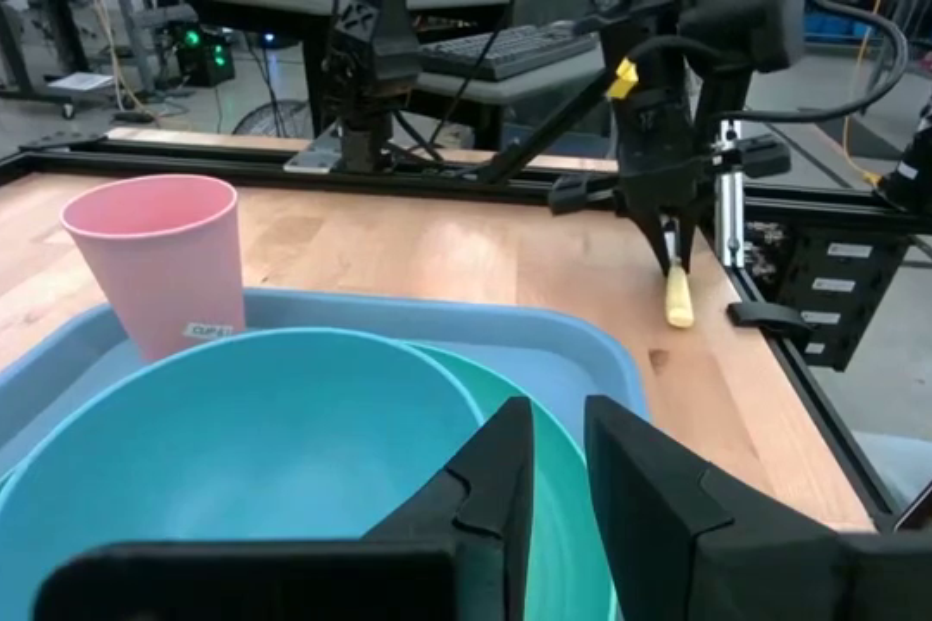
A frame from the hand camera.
1. If the arm reached for the image centre instead of the teal bowl at pixel (273, 437), which way would it be off from the teal bowl at pixel (273, 437), left or right?
right
2. If the gripper moved a little to the left in this view, would it get closer to the pink cup at pixel (154, 261)?
yes
3. Is the left half of the image free of the part of the teal bowl at pixel (273, 437)?
no
